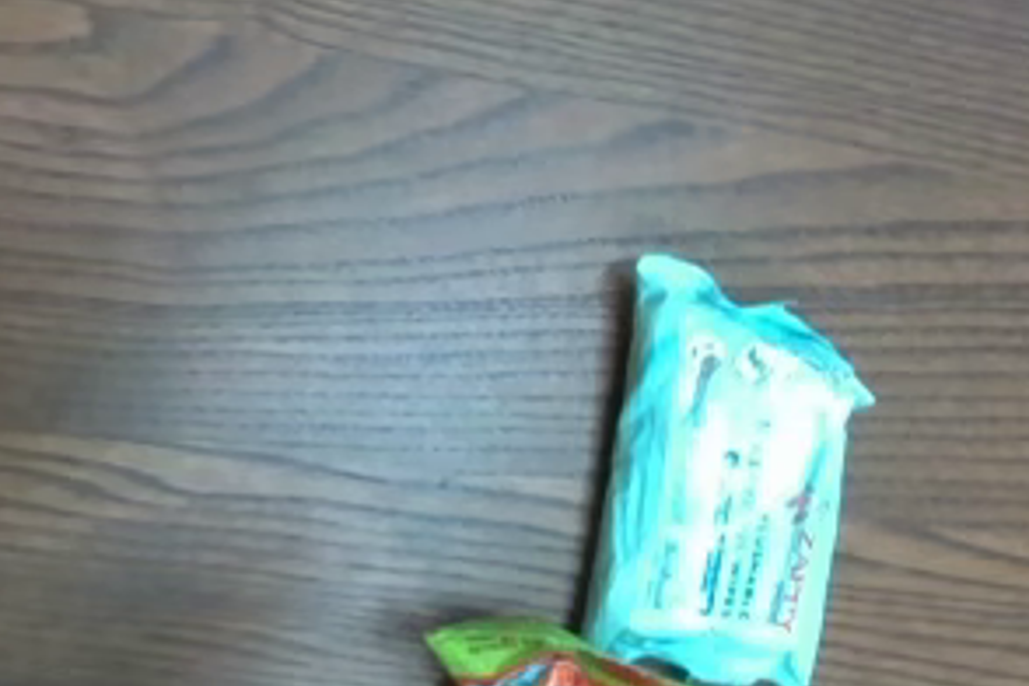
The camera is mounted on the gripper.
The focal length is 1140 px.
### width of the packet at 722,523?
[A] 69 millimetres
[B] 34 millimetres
A

